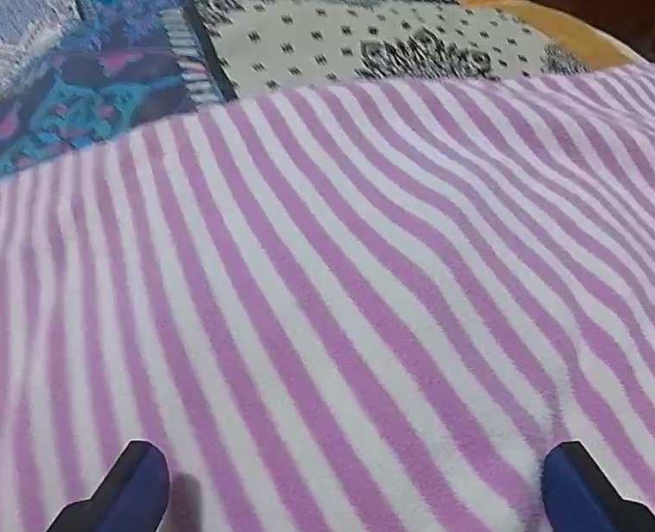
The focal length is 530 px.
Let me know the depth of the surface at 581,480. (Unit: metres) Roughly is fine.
0.10
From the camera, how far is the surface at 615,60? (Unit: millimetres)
308
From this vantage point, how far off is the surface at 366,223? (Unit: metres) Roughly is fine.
0.18
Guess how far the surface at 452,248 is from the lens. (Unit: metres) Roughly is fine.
0.17
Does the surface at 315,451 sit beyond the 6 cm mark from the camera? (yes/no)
Yes
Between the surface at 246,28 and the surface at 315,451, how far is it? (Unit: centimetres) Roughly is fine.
27
